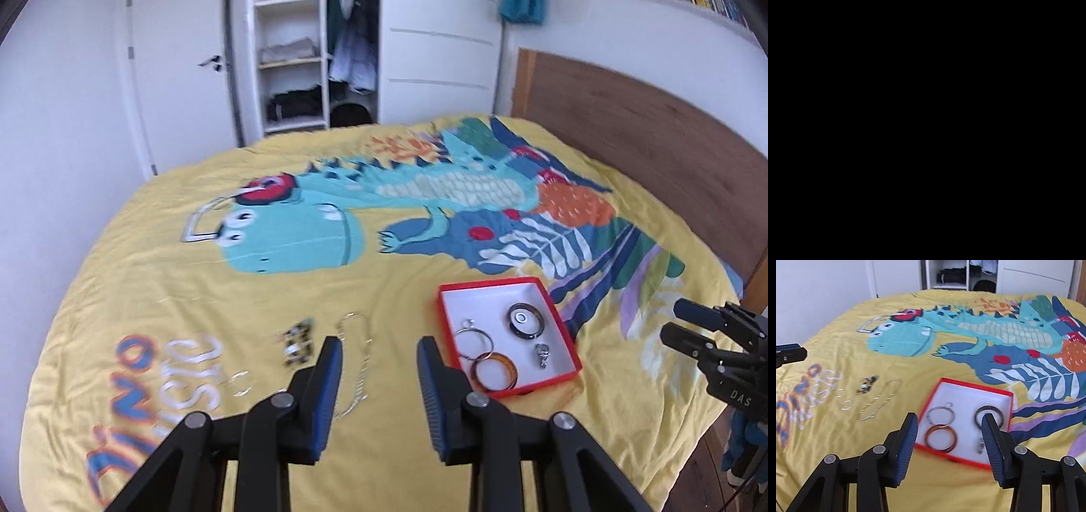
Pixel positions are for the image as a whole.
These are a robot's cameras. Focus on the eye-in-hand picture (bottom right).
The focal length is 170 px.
The z-distance from the camera to point [888, 411] is forty-six centimetres.
Measured from the camera, point [855, 271] is one hundred eighty-three centimetres away.
In camera coordinates, point [837, 317] has a depth of one hundred fifteen centimetres.
From where the picture was taken, point [870, 334] is about seventy-nine centimetres away.
The picture puts point [1031, 287] at a depth of one hundred sixteen centimetres.
Measured in 3D, the distance from point [1031, 287] to point [855, 271] is two hundred twenty-two centimetres.
